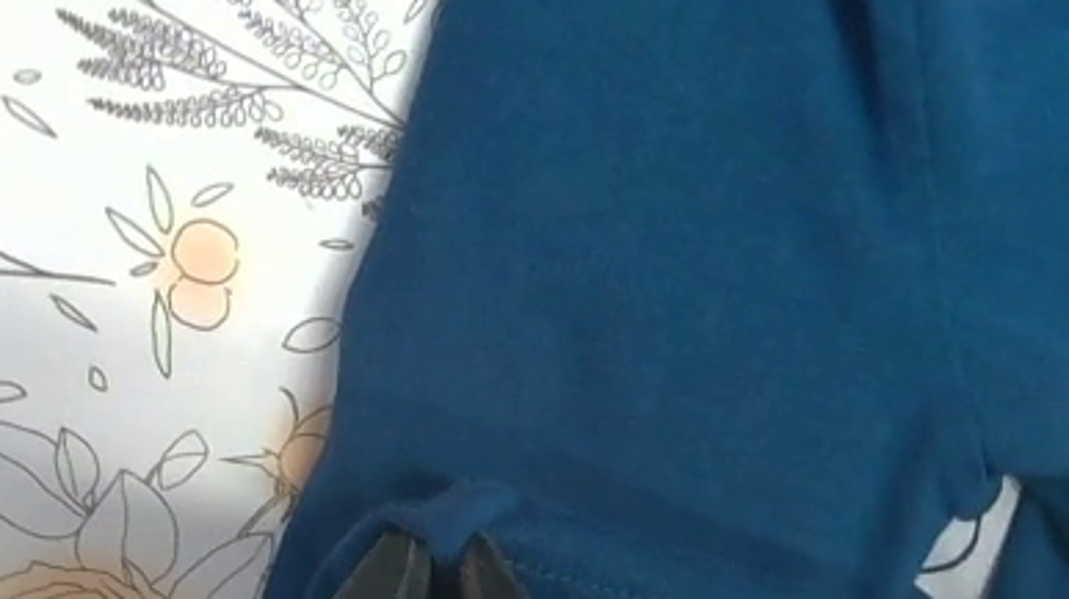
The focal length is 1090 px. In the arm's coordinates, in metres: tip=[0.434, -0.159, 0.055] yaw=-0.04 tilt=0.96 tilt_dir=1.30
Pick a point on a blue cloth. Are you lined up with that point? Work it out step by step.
Blue cloth: pixel (877, 153)
Where the gripper would land, going straight down: (435, 557)
Gap right in the picture: about 0.087 m
Gap up in the picture: about 0.071 m
Picture right, in the arm's axes = (cos(yaw), sin(yaw)) = (cos(-0.04), sin(-0.04)) = (0.999, -0.040)
Picture up, in the arm's axes = (-sin(yaw), cos(yaw)) = (0.040, 0.999)
Move = gap right * picture right + gap up * picture up = 0.087 * (0.999, -0.040) + 0.071 * (0.040, 0.999) = (0.090, 0.067) m
Target = tip + move = (0.434, -0.159) + (0.090, 0.067) = (0.524, -0.092) m
Length of the move = sqrt(0.090^2 + 0.067^2) = 0.112 m
Lined up (within 0.02 m)? 0.112 >= 0.02, so no
